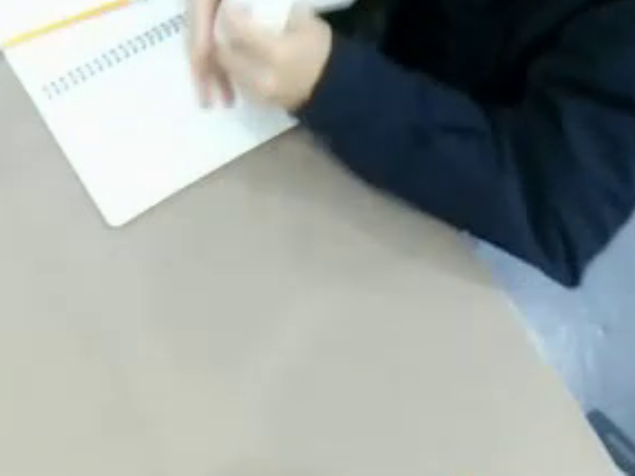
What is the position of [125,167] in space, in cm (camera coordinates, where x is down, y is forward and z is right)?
(-5.9, 63.7, -15.4)

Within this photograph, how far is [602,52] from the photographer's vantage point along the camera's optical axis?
1.801 ft

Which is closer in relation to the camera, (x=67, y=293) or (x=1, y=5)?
(x=67, y=293)

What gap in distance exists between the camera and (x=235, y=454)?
0.562 meters

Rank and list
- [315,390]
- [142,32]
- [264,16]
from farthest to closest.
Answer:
1. [142,32]
2. [315,390]
3. [264,16]

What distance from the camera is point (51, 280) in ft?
1.959

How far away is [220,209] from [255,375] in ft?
0.446

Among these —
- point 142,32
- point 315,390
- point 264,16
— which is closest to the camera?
point 264,16

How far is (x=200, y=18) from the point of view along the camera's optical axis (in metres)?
0.577

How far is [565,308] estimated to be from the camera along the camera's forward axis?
62.63 inches

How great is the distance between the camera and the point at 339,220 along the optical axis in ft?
2.092

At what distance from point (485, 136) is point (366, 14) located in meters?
0.200

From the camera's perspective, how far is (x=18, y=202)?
2.029 feet

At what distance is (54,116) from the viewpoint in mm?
647

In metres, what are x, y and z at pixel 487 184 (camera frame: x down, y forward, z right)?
(-0.041, 0.595, 0.128)

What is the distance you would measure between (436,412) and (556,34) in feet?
1.001

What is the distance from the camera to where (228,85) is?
0.623 m

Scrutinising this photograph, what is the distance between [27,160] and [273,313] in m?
0.240

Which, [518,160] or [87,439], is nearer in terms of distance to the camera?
[87,439]

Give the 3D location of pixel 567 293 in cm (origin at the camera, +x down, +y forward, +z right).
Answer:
(10.7, 160.4, 51.6)

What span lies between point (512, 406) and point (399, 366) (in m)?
0.093

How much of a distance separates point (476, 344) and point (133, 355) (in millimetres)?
262
